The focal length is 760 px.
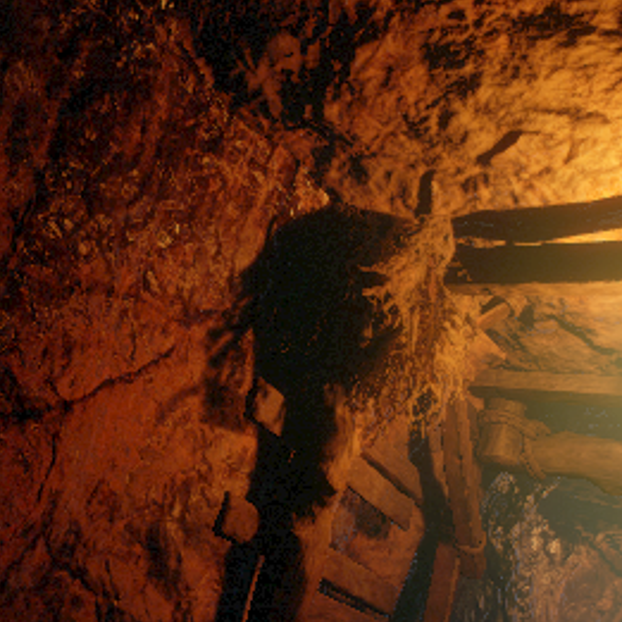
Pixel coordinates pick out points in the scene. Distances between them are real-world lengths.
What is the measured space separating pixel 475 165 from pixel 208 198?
1.53 metres

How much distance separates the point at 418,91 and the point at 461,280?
1.44 metres

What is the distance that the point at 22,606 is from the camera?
3468 millimetres

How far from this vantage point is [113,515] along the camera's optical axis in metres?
3.93

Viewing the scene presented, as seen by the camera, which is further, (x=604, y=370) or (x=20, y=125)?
(x=604, y=370)

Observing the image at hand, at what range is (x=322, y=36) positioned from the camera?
3.95 metres

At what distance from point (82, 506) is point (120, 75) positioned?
220 cm

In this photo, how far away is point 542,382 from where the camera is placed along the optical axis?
6.75 metres

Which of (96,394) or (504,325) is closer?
(96,394)

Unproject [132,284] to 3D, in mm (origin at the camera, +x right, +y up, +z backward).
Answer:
(-987, 144, -4081)

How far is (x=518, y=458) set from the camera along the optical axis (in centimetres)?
701

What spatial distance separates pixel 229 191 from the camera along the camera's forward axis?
4.64 metres

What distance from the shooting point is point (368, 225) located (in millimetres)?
5204

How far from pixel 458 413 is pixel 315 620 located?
6.51 ft

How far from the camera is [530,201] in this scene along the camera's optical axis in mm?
4993

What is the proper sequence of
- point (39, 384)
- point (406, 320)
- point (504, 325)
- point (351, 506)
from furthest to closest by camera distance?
point (504, 325), point (351, 506), point (406, 320), point (39, 384)

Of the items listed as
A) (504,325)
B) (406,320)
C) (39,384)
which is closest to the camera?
(39,384)

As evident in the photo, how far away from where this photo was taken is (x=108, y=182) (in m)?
3.80

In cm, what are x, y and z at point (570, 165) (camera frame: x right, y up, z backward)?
(134, 78, -466)

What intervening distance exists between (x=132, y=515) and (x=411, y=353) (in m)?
1.94

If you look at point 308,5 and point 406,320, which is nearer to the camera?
point 308,5

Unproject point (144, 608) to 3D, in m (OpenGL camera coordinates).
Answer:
(-0.92, -1.64, -4.02)

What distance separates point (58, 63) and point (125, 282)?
45.6 inches
